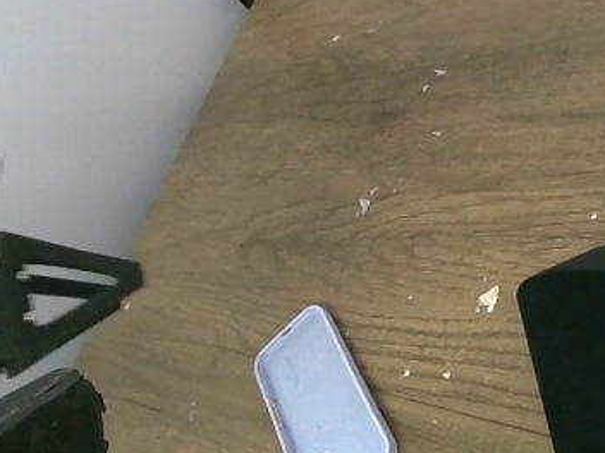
Direction to move the gripper sideways, away from the case at 329,424: right.
best vertical move in the frame to get away from the case at 329,424: up
